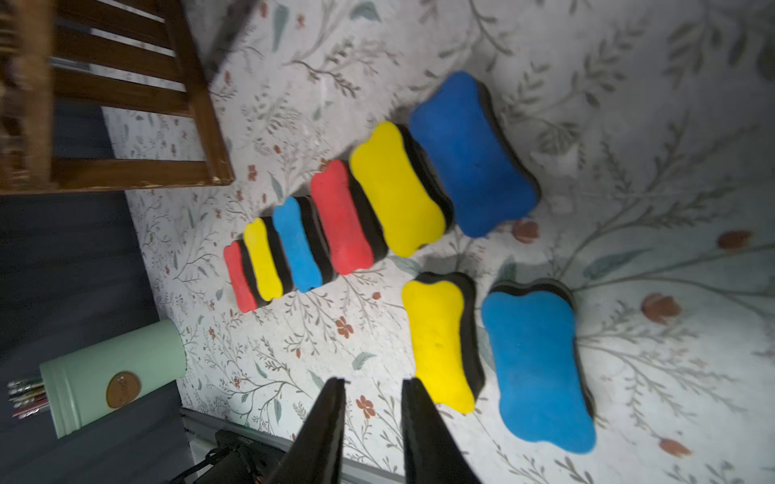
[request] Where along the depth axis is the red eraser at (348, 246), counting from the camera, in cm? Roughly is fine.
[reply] About 18 cm from the camera.
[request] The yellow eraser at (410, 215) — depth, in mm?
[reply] 153 mm or so.
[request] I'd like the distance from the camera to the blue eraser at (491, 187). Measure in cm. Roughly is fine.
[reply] It's roughly 12 cm from the lens.
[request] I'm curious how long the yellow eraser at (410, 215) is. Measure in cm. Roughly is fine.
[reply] I'd say 7 cm.
